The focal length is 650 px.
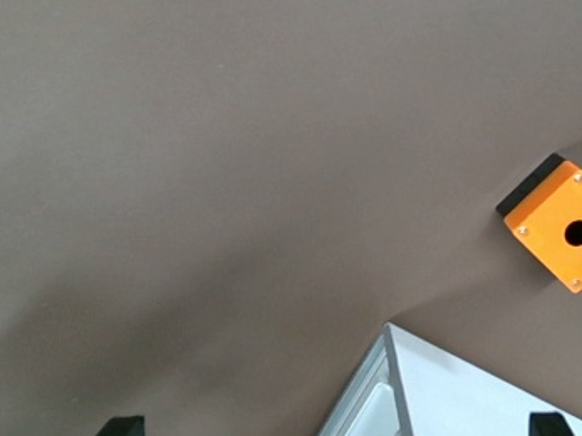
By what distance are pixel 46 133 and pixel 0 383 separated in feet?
0.784

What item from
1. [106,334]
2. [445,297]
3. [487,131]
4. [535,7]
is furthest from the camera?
[106,334]

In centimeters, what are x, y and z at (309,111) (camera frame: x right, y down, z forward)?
(1.6, -8.7, 52.8)

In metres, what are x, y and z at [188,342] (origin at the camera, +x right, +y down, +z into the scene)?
(-0.089, 0.111, 0.603)

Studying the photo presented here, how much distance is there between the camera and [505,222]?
50.8 centimetres

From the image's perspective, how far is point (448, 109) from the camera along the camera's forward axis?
0.517 m

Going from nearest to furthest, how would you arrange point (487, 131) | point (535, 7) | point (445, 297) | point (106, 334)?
point (535, 7)
point (487, 131)
point (445, 297)
point (106, 334)

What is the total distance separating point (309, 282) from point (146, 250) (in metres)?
0.142

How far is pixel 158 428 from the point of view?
63.4 cm

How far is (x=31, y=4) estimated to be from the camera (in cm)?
52.1

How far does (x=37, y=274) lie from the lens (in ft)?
1.946

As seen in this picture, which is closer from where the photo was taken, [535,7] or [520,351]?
[535,7]

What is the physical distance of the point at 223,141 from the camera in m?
0.542

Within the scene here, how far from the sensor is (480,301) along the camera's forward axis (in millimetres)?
568

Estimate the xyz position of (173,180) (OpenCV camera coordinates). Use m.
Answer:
(-0.096, -0.032, 0.556)

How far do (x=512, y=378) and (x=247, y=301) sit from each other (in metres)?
0.255

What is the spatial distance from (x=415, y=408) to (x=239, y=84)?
0.924 feet

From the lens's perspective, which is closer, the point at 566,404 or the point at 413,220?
the point at 413,220

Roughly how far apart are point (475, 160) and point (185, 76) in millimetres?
246

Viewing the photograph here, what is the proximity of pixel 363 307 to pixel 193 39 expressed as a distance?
26.8 cm

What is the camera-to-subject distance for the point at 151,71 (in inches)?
20.84

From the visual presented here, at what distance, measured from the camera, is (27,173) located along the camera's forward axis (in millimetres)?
565
